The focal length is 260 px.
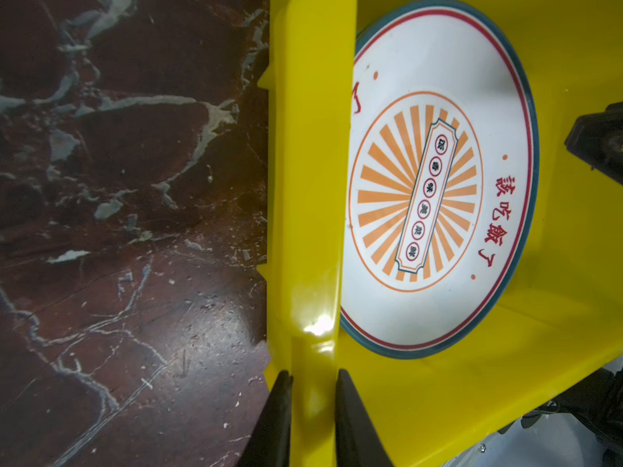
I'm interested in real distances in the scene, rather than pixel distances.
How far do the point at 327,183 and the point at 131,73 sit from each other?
0.411ft

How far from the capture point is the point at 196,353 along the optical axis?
164 millimetres

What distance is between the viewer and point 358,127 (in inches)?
5.53

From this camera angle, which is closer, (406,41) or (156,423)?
(406,41)

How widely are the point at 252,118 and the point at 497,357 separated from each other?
8.95 inches

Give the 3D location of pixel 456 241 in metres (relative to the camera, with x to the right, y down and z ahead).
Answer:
(0.105, 0.005, 0.188)

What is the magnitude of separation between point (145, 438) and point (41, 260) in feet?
0.37

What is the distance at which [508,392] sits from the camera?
0.16 meters

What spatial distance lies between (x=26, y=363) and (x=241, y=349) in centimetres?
10.5

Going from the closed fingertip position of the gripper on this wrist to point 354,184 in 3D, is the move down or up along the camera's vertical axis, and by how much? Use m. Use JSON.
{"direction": "up", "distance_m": 0.077}

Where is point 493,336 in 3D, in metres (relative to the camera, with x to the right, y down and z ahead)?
(0.146, 0.077, 0.210)

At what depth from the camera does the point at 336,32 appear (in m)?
0.07

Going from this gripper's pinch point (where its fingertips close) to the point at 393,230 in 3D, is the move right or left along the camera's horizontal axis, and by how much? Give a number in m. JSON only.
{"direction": "right", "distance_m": 0.053}

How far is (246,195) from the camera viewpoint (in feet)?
0.53

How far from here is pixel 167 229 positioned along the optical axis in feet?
0.48

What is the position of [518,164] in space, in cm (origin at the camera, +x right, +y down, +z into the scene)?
(15.2, -4.7, 19.2)

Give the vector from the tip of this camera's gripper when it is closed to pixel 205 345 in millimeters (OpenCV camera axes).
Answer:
(-66, 16, 71)

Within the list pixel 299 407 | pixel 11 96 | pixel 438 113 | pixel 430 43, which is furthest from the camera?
pixel 438 113

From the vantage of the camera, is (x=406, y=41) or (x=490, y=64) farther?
(x=490, y=64)

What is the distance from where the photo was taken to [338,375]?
0.290 feet

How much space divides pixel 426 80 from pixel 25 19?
192mm

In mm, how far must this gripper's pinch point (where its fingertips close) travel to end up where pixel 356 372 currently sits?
84

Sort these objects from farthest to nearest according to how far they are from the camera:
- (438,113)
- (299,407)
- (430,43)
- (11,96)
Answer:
(438,113), (430,43), (11,96), (299,407)

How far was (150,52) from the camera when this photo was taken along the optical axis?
13.2cm

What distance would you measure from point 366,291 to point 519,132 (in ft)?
0.51

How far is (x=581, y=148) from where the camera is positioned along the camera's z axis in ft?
0.44

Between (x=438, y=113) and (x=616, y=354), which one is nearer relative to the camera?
(x=438, y=113)
